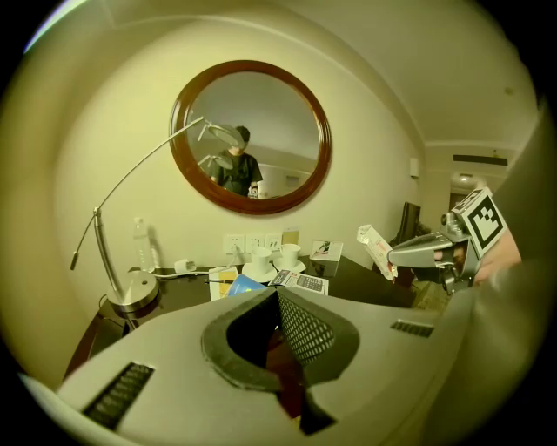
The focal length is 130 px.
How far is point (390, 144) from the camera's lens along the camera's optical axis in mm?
1015

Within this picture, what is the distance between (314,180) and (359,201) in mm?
483

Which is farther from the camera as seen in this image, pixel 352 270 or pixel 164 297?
pixel 352 270

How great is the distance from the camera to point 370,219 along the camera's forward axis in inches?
38.97

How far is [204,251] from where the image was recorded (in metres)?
0.52

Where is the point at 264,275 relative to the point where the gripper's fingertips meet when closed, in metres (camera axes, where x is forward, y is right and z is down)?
(0.395, -0.055, 0.174)

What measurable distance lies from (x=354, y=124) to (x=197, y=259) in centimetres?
128.7

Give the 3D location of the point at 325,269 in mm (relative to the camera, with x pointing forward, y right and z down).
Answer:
(596, 244, 245)

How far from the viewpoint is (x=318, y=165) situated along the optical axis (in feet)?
2.18

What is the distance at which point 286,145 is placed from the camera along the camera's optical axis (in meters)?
0.58

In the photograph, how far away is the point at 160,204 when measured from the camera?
418 mm

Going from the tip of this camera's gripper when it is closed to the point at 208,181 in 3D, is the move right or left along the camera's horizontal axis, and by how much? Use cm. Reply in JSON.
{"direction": "left", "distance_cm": 26.8}

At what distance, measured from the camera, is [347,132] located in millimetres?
735

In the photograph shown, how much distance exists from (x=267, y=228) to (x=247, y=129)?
0.46 m

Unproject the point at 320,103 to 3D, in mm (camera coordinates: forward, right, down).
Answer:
(617, 270, -698)

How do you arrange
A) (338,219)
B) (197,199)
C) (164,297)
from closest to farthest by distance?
1. (164,297)
2. (197,199)
3. (338,219)

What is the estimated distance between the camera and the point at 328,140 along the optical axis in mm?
662

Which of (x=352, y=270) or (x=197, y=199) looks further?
(x=352, y=270)

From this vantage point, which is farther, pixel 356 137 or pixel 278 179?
pixel 356 137

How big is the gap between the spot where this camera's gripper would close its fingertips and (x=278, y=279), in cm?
36.0

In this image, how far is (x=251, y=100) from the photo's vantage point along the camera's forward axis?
0.47 m

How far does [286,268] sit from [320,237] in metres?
0.33

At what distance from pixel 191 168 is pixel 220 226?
0.26 meters

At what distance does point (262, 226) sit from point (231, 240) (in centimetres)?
15.6

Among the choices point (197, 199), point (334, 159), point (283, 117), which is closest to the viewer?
point (197, 199)

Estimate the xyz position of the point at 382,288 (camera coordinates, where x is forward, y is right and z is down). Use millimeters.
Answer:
(432, 454, 296)

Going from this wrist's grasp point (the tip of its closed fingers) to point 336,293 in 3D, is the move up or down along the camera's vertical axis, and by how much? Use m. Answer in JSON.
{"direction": "down", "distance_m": 0.222}
